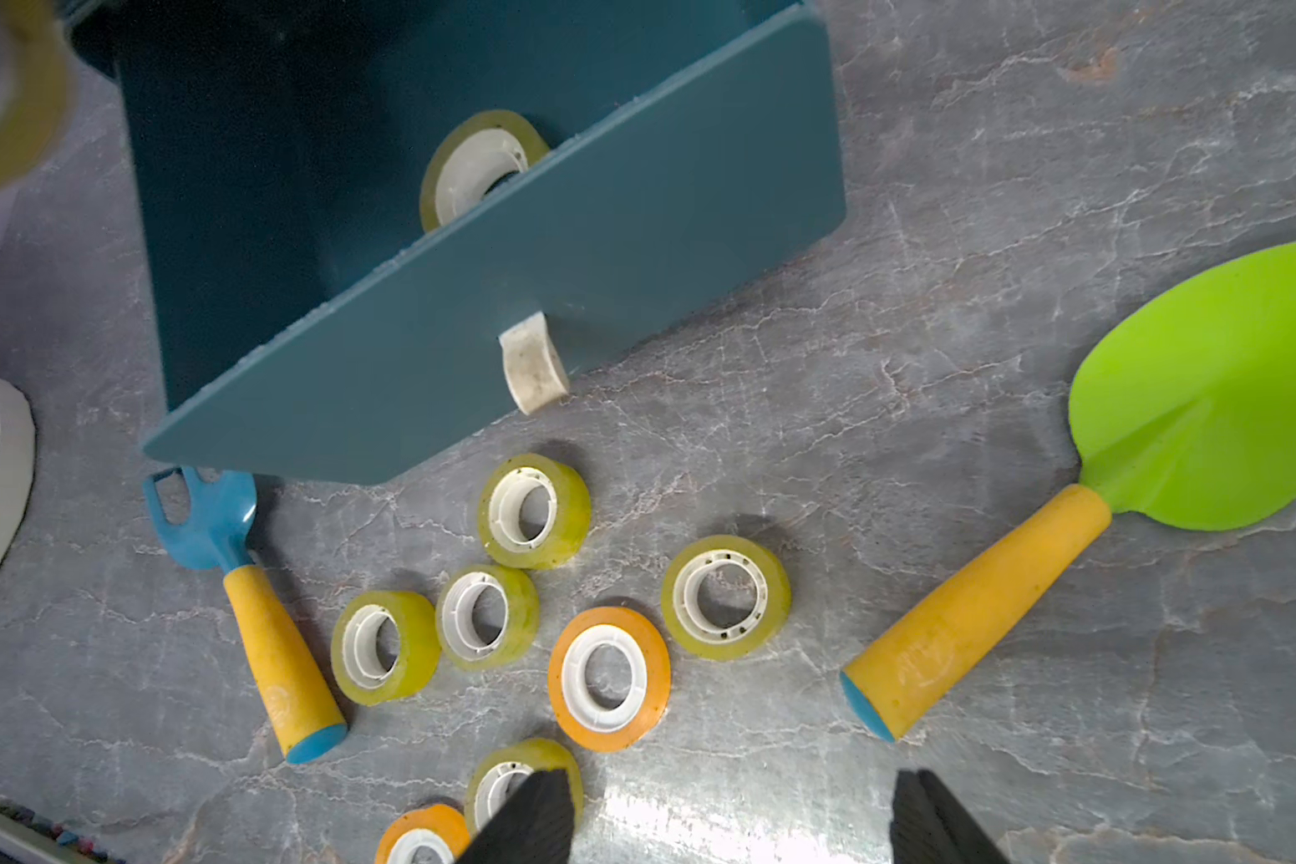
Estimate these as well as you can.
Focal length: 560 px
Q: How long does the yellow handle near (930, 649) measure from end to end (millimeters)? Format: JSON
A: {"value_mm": 104}
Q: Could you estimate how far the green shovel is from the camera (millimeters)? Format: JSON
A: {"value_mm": 186}
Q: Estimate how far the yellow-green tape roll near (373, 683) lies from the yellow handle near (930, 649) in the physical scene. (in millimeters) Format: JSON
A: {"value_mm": 245}
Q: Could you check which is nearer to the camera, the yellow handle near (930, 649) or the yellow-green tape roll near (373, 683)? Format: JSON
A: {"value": "yellow handle"}
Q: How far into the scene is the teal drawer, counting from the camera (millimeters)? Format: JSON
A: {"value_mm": 122}
